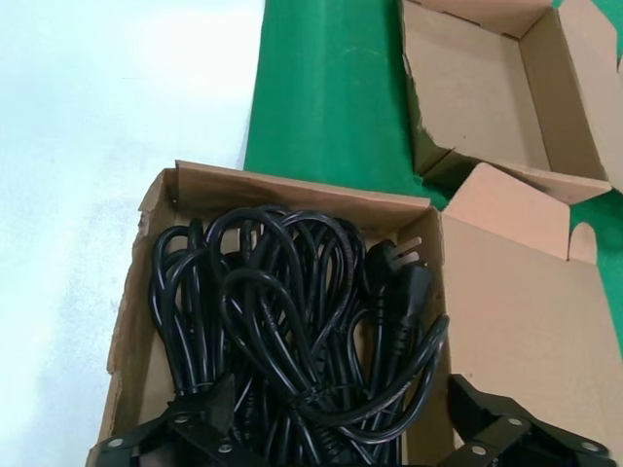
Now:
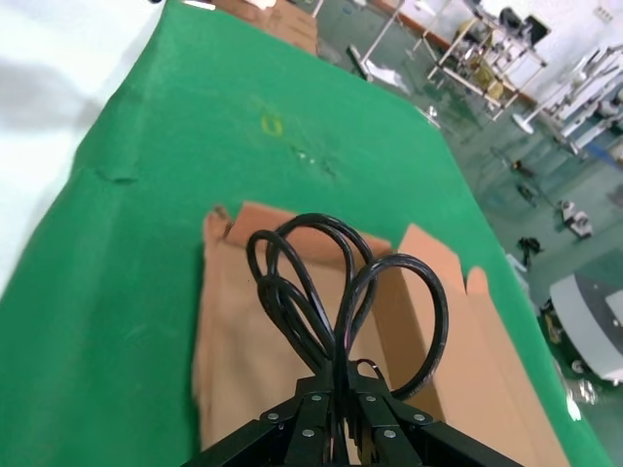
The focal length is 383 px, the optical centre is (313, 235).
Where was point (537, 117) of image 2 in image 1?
out of view
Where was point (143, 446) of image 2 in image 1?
[369, 114]
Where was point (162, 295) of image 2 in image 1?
[363, 29]
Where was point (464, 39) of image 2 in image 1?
out of view
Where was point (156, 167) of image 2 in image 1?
out of view
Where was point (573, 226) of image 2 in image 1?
out of view
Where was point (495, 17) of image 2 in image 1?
out of view
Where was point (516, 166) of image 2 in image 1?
out of view
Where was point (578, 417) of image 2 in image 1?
out of view
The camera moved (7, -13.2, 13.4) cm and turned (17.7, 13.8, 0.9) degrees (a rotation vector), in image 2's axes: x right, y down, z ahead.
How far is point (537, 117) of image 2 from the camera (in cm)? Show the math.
Same point in image 1: out of view, so can't triangulate
Estimated depth ~ 514.7 cm
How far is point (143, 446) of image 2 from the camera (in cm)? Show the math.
Same point in image 1: (369, 114)
Lens distortion: small
Corrected for the turn = (369, 114) rotated by (-17.7, -13.8, -0.9) degrees = (274, 237)
Shift in y = 237 - 446 = -209 px
Pixels from centre = 237 - 235 = 2 px
Depth = (focal length * move down - pixels from centre * move ahead) / shift = (383 * (-13.2) - 2 * 13.4) / (-209) = (-5055.6 - 26.8) / (-209) = -5082.4 / (-209) = 24.3 cm
